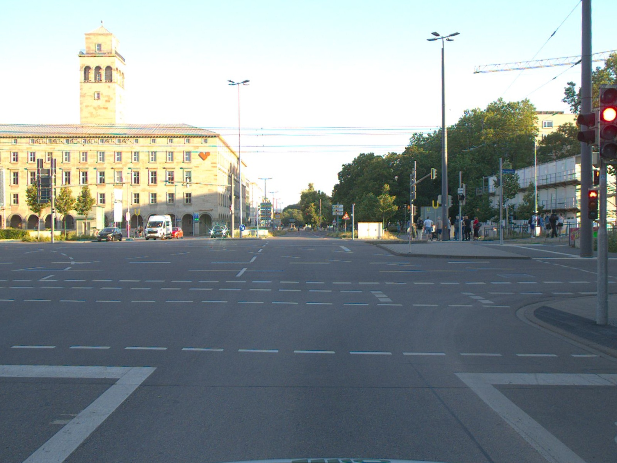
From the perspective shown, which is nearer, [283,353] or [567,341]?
[283,353]

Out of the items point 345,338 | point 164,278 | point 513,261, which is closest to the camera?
point 345,338

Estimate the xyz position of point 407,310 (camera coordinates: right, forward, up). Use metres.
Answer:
(1.83, 11.53, -1.38)

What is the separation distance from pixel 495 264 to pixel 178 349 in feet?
52.6

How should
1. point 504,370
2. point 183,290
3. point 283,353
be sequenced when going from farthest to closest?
point 183,290 → point 283,353 → point 504,370

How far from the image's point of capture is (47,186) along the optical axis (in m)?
60.6

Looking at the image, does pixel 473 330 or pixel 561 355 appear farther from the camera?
pixel 473 330

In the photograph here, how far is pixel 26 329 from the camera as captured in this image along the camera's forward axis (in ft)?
29.3

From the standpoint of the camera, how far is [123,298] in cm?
1271

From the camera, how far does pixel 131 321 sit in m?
9.87

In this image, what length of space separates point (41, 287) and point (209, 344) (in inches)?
338

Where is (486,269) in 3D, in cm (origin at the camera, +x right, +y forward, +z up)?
(564, 1974, -115)

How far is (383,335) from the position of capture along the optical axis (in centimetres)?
908

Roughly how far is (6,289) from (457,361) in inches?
436

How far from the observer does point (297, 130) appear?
36024 millimetres

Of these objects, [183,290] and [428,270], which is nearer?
[183,290]

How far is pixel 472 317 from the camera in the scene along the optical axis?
35.5ft

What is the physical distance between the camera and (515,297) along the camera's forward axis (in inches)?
534

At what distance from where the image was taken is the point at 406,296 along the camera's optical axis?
1349cm

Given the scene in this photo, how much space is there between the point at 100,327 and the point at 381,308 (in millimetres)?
5166

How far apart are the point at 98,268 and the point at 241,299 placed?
998 centimetres

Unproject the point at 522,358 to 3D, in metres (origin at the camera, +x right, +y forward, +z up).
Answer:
(2.60, 7.57, -1.47)

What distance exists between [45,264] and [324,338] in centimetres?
1709
